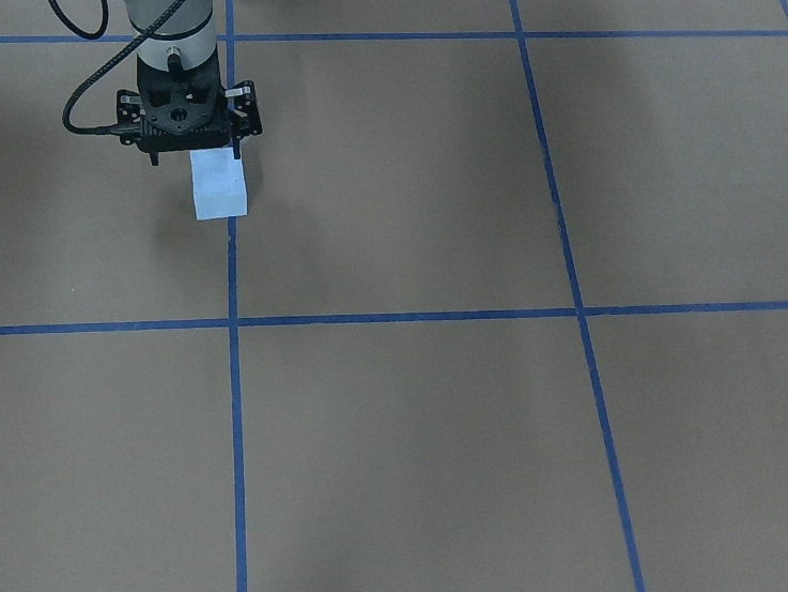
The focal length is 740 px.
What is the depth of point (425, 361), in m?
0.829
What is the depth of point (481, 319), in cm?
84.9
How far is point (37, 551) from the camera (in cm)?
72.9
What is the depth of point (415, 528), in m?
0.752
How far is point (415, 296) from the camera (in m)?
0.857
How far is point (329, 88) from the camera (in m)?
0.970
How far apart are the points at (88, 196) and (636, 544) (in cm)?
70.9
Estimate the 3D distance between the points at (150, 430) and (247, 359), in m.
0.128
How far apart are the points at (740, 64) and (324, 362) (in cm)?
72.2
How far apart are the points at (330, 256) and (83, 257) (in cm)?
28.8
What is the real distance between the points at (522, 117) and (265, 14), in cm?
37.1
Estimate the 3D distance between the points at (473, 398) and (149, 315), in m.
0.373
